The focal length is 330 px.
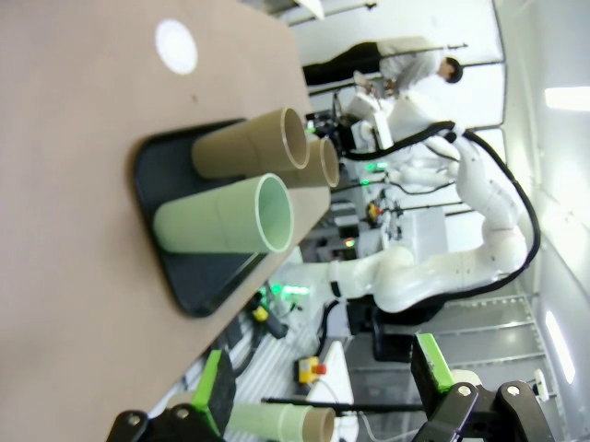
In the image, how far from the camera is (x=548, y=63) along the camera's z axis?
2559 millimetres

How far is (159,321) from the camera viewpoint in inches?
15.48

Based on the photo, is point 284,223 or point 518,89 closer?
point 284,223

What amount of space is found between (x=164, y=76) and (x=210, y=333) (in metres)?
0.39

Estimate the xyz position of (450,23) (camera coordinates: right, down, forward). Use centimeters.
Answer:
(160.6, -211.4, 277.6)

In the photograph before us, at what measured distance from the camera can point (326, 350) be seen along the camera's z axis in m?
1.25

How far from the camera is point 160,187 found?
419 mm

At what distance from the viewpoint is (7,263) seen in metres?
0.22

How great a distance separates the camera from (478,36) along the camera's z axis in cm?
279.4

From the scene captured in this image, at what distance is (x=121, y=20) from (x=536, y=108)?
4.34m

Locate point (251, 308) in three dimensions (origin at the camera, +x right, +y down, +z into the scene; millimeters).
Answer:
(-113, 208, 831)

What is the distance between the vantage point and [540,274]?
3371mm

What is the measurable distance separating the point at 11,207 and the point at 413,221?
2565 millimetres

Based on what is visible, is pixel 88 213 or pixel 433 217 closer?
pixel 88 213

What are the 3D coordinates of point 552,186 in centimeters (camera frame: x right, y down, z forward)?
(292.9, -46.1, 301.7)

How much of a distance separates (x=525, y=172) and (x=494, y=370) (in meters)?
2.59

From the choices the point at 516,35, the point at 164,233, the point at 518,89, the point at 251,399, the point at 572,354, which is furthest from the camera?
the point at 518,89

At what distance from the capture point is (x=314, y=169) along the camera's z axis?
53.2cm

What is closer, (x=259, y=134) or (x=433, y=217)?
(x=259, y=134)

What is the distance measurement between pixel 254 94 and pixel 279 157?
327 millimetres

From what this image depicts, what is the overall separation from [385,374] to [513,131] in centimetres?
329.8

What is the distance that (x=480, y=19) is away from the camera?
2.67 meters

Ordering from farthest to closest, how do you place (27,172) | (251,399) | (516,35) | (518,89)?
(518,89) > (516,35) > (251,399) > (27,172)
